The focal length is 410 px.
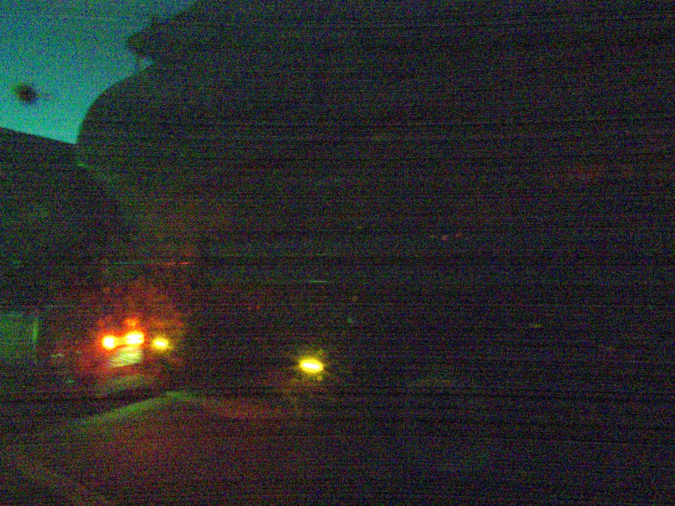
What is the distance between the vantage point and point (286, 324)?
362cm

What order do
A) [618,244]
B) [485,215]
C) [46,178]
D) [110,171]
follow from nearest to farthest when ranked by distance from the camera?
[618,244]
[485,215]
[46,178]
[110,171]

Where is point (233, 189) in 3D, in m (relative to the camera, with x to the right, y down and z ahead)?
(-0.83, -0.49, 3.33)

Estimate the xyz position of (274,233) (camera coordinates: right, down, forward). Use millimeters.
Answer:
(-496, -143, 3255)

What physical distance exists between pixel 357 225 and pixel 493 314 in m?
1.06

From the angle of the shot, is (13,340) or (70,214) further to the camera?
(70,214)

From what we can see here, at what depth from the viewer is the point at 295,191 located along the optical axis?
3.01 m

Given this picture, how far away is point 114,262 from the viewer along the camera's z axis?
6.30m

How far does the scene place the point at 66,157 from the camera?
21.9 feet

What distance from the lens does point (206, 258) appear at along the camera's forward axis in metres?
3.72

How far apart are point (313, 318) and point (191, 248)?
5.66 feet

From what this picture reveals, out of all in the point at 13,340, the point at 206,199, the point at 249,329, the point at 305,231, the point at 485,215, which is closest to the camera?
the point at 485,215

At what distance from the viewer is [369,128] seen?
2604mm

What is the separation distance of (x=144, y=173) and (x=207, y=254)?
3.07 feet

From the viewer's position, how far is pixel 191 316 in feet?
15.1

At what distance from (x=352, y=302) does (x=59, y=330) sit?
11.6 feet

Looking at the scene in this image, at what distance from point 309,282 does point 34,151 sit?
5787mm

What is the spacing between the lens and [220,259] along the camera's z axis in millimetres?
3685

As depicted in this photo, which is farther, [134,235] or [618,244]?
[134,235]

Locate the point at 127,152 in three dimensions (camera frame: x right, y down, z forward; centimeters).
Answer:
(-199, -92, 394)

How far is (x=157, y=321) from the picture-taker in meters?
4.14

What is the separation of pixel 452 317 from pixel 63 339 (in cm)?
425

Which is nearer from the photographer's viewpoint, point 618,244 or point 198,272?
point 618,244
